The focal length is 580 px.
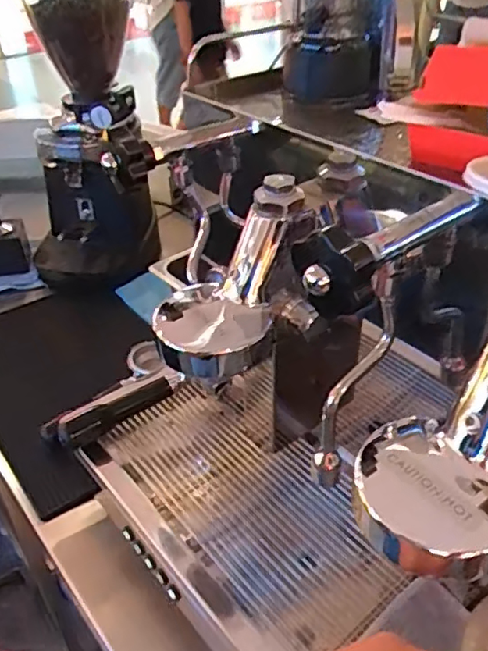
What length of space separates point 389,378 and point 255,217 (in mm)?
356

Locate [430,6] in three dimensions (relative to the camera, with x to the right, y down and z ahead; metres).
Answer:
(0.182, -0.311, 0.553)

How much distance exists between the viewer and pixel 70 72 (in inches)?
37.86

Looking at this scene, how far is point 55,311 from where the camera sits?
1.03m

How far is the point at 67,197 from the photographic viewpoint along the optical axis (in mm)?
1029

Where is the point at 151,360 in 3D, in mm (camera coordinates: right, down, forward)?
(-136, 51, 853)

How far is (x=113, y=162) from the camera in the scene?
498mm

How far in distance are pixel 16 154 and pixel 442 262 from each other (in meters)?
1.25

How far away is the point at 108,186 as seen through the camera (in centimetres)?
101.7

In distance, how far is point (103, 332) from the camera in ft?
3.35

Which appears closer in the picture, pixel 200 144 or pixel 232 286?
pixel 232 286

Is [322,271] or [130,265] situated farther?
[130,265]

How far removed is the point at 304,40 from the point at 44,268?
69.6 cm

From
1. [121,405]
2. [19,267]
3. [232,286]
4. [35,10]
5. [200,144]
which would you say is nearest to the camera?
[232,286]

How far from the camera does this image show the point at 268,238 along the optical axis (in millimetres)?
452

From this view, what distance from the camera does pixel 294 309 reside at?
18.95 inches

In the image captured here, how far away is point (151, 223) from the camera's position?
111.1cm

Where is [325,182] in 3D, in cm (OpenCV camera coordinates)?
(6.7, -11.9, 47.4)

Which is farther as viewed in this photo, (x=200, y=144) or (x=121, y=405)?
(x=121, y=405)

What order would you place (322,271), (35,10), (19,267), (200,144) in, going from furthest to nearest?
1. (19,267)
2. (35,10)
3. (200,144)
4. (322,271)

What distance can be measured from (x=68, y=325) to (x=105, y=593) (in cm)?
46.7

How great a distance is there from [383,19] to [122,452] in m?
0.52

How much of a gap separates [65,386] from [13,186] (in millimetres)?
752
